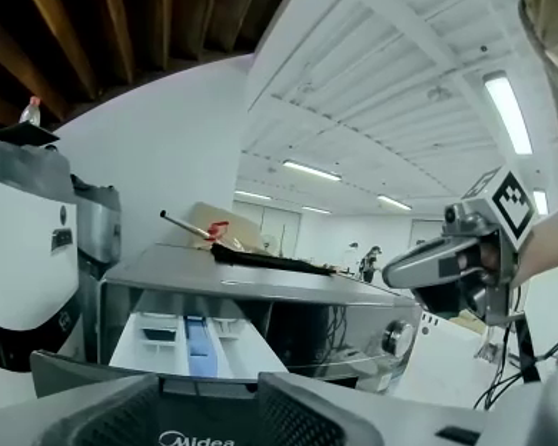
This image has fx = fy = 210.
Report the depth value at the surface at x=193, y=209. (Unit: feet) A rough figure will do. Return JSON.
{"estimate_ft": 5}
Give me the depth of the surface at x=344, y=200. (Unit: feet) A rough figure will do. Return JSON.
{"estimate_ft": 19}
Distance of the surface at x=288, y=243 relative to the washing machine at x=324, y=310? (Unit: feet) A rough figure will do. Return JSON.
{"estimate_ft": 17}
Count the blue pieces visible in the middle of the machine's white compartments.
There is one blue piece.
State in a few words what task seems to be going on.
Opening or closing a detergent drawer
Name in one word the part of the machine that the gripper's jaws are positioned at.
Drawer
